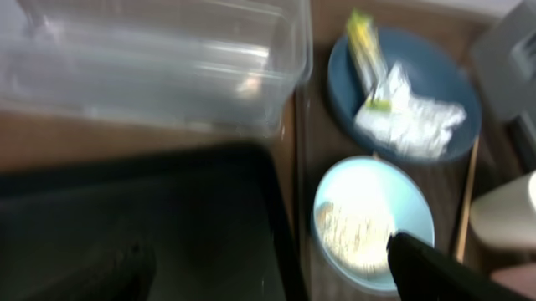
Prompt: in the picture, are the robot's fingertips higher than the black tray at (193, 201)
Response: No.

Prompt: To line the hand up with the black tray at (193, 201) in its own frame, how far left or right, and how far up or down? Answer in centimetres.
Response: It's 7.6cm to the left and 9.2cm down.

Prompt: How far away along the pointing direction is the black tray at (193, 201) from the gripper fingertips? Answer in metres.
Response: Around 0.149m forward.

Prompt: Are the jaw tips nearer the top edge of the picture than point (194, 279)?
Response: Yes.

